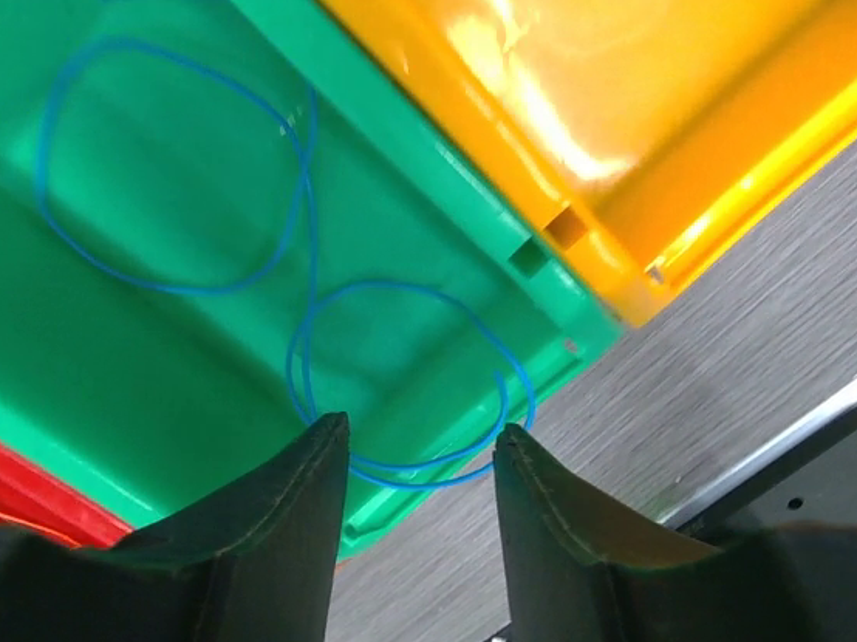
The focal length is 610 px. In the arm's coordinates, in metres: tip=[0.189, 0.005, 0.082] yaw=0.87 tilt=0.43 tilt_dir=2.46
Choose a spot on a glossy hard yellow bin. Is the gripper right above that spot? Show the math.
Glossy hard yellow bin: at (642, 122)
Going straight down, the gripper lands at: (425, 324)
Offset right in the image ~ 0.066 m
Offset up in the image ~ 0.067 m
Image right, in the arm's axes = (cos(yaw), sin(yaw)) = (cos(0.87), sin(0.87)) = (0.645, 0.764)
Image up, in the arm's axes = (-sin(yaw), cos(yaw)) = (-0.764, 0.645)
Move = offset right * image right + offset up * image up = 0.066 * (0.645, 0.764) + 0.067 * (-0.764, 0.645) = (-0.009, 0.094) m
Goal = tip + move = (0.189, 0.005) + (-0.009, 0.094) = (0.180, 0.099) m
Distance to move = sqrt((-0.009)**2 + 0.094**2) = 0.094 m
Lined up (within 0.02 m)? 0.094 >= 0.02, so no
